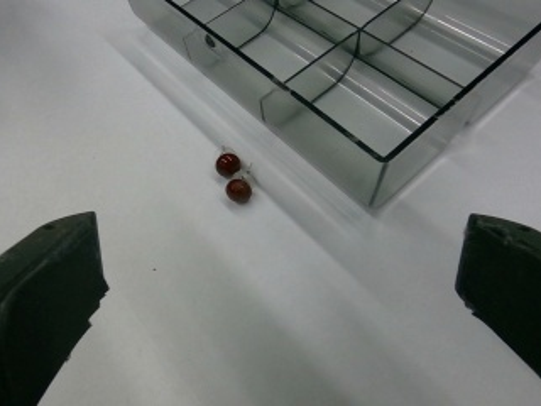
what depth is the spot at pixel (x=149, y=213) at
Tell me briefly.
6.4 inches, roughly.

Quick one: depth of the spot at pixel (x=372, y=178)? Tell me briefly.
The depth is 4.9 inches.

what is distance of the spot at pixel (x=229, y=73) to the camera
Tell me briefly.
That's 6.4 inches.

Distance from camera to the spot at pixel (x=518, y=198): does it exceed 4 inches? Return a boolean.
true

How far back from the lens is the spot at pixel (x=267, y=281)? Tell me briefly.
It's 5.7 inches away.

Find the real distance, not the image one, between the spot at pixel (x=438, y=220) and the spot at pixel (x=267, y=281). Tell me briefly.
They're about 2.9 inches apart.

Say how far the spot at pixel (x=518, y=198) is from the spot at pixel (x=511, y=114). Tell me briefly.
Estimated: 1.7 inches.

